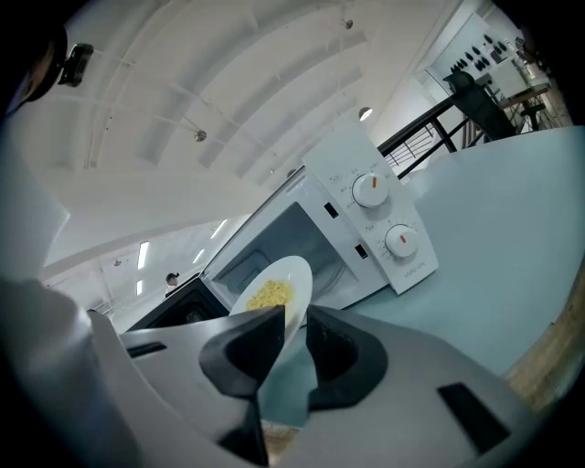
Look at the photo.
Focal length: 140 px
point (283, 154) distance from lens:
444 centimetres
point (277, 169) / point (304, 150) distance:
128 centimetres
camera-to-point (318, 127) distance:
402 centimetres
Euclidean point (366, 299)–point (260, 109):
398 centimetres
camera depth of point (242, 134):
288 centimetres
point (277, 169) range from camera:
487 centimetres
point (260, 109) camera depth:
252 centimetres
